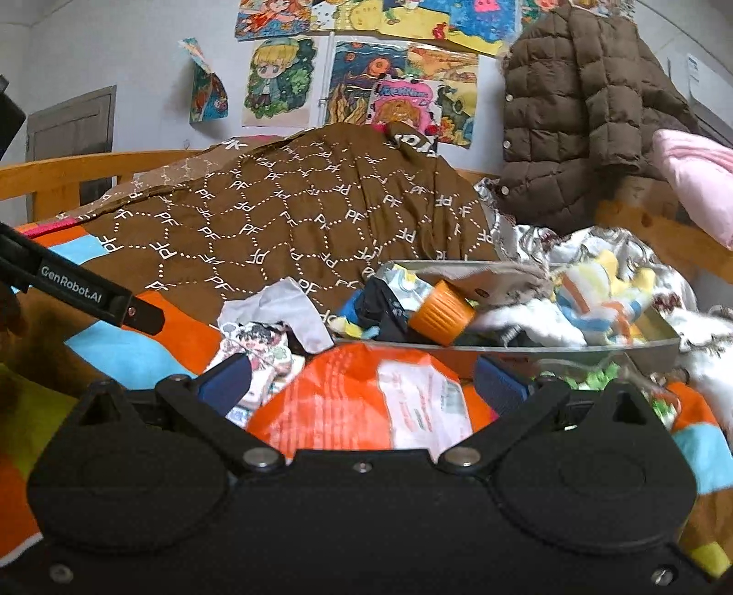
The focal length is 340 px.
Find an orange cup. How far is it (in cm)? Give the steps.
Pixel: (444, 315)
Endpoints: (426, 337), (459, 295)
Size in the image = √((459 − 426)² + (337 − 295)²) = 53 px
Physical size ≈ 5.7 cm
Depth = focal length × physical size ÷ size in the image = 340 × 5.7 ÷ 53 = 36.6 cm
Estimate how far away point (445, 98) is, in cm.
113.1
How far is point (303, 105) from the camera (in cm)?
119.1
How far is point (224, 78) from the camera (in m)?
1.175
